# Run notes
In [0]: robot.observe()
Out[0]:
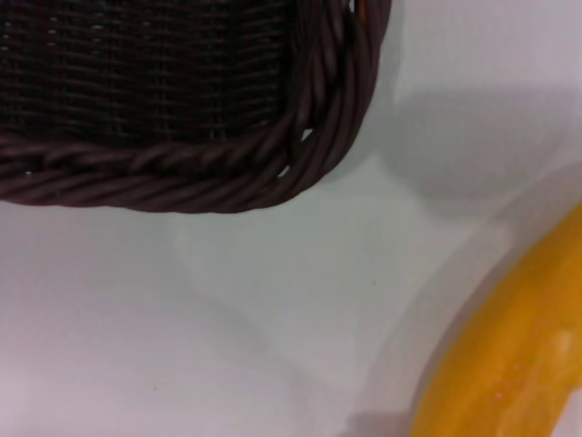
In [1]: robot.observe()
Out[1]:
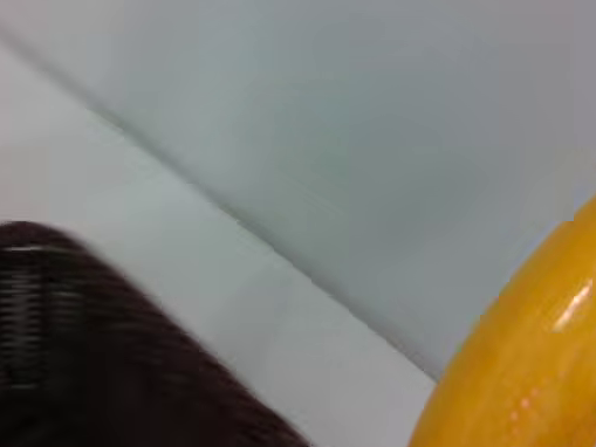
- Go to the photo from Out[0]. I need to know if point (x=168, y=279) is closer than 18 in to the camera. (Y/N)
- Y
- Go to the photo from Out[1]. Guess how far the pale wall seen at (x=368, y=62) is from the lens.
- approximately 17.6 in
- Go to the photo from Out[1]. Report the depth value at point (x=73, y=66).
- approximately 25.2 in
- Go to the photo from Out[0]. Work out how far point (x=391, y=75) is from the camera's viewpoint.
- approximately 10.4 in
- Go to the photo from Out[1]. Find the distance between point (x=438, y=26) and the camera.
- approximately 16.0 in
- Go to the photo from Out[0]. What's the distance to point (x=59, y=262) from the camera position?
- approximately 11.6 in
